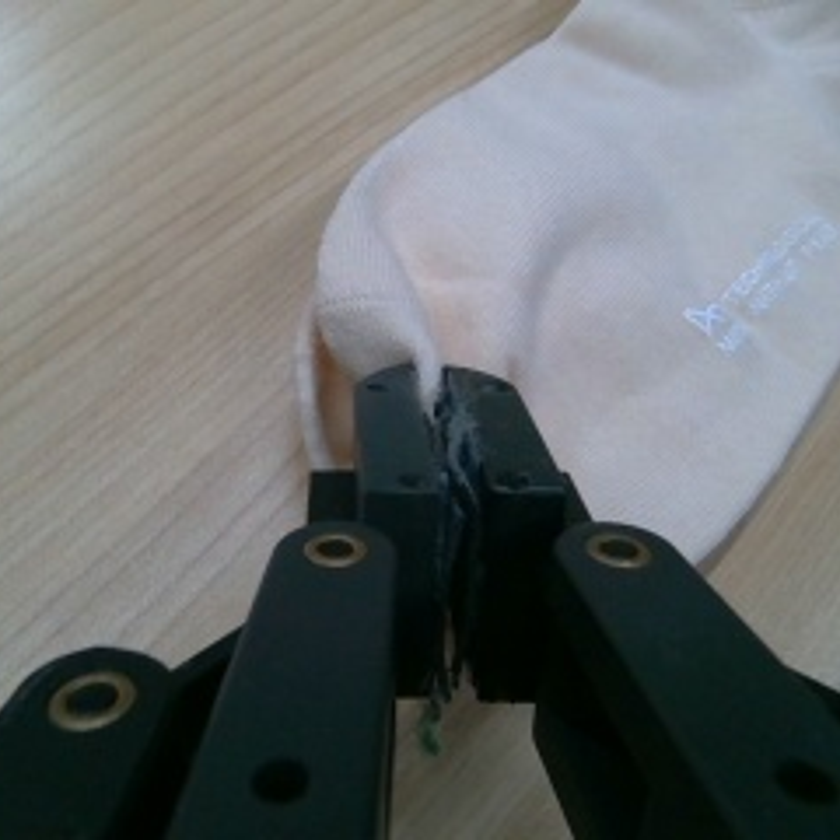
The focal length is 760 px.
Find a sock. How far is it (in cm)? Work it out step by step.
Location: (628, 236)
Endpoints: (463, 95), (828, 377)
Size in pixels = sqrt((828 - 463)^2 + (377 - 95)^2) = 461 px
Actual size: about 8.3 cm
Distance = focal length * actual size / size in pixels = 760 * 8.3 / 461 = 13.7 cm
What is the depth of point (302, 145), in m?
0.155
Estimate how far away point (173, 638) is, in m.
0.110
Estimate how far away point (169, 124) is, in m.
0.155
